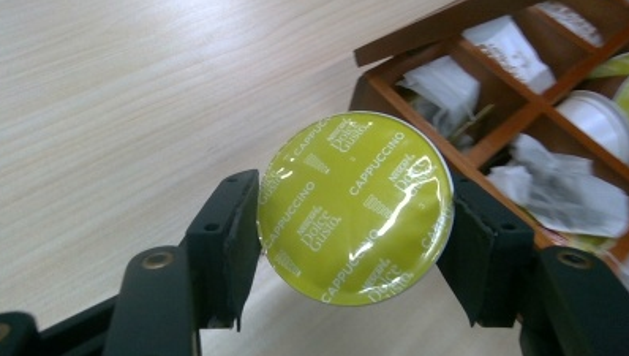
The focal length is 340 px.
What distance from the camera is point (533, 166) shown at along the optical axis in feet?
0.540

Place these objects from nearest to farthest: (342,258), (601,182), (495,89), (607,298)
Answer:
1. (607,298)
2. (342,258)
3. (601,182)
4. (495,89)

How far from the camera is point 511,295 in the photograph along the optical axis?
0.223 feet

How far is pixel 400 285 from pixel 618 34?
0.780ft

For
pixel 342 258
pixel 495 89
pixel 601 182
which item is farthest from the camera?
pixel 495 89

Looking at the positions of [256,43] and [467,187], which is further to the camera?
[256,43]

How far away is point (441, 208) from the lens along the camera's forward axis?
8.1 cm

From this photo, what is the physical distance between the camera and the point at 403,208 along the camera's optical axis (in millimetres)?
81

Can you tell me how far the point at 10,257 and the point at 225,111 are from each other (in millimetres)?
130

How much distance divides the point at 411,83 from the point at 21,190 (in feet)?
0.688

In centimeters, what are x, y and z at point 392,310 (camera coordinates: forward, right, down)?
(17.3, 3.9, 6.7)

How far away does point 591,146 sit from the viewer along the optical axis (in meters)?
0.164

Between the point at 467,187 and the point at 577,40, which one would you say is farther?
the point at 577,40

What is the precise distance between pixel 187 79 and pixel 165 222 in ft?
0.315

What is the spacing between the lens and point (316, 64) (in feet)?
0.786

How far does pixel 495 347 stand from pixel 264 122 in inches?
6.86

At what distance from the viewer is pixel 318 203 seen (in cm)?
8.4

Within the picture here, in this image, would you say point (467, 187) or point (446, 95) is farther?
point (446, 95)

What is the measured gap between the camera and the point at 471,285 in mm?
74

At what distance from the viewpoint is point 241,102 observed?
0.713 feet

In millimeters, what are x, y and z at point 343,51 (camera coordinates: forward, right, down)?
(249, 21, -92)

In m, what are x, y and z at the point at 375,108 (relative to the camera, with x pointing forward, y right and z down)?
(0.174, 0.031, -0.035)

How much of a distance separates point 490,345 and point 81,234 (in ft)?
0.694
